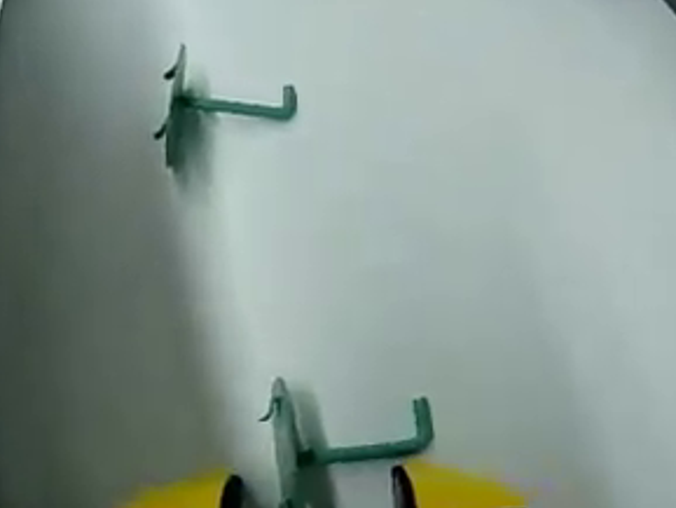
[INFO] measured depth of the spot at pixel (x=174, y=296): 5.6in
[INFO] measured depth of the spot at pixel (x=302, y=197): 6.1in
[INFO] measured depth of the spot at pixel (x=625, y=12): 7.8in
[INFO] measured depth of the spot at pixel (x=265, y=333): 5.4in
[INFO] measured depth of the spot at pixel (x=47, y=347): 5.2in
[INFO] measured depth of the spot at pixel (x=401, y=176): 6.2in
